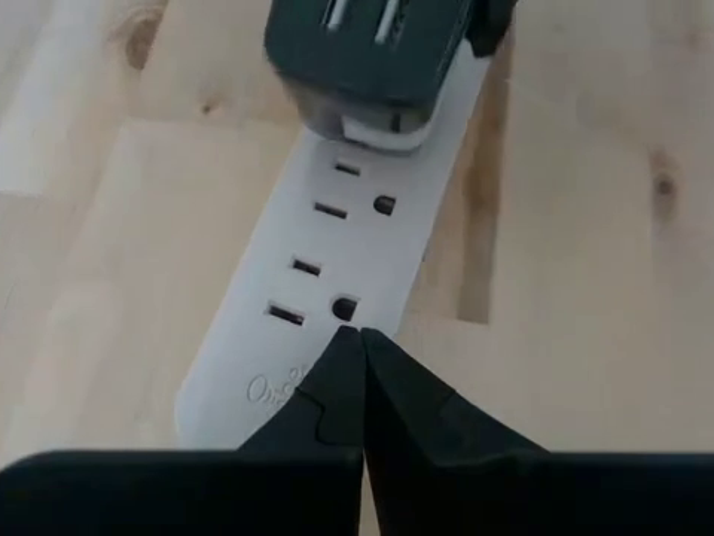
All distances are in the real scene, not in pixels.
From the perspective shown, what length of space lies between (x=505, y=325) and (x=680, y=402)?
0.041 metres

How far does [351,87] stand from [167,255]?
0.064m

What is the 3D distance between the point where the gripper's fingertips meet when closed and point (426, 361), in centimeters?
1.4

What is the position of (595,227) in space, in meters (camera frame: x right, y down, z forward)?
(0.061, -0.011, 0.129)

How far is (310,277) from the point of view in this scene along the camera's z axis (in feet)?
0.363

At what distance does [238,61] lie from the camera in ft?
0.466

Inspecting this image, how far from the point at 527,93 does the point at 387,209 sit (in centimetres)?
5.8

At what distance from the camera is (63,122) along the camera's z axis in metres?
0.134

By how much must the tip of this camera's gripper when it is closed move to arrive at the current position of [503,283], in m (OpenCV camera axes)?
(0.034, -0.016, 0.008)

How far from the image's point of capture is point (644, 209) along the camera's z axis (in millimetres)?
132

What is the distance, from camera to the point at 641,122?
0.139 meters

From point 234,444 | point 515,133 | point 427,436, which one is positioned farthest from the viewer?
point 515,133

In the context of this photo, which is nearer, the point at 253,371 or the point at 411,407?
the point at 411,407

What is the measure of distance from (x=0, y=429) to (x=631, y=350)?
15.1 cm

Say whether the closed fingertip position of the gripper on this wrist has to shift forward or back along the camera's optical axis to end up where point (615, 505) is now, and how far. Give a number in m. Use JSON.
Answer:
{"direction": "back", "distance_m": 0.073}

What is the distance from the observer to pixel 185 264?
0.116 m

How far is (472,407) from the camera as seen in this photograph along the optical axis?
7.1 centimetres

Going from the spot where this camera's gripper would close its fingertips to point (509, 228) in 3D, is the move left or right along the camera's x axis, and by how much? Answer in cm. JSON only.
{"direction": "right", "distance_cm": 3.8}

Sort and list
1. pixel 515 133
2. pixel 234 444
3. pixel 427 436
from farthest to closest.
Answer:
pixel 515 133, pixel 234 444, pixel 427 436

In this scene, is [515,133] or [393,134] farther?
[515,133]

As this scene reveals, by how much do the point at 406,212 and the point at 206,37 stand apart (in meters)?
0.086

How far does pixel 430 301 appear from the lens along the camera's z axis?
115 mm

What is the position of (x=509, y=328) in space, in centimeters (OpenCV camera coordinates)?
(3.5, 1.4, 11.5)

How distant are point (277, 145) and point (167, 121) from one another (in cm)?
3.6

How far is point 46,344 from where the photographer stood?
0.379 ft

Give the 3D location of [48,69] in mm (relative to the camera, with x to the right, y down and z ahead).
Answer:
(-94, -61, 139)
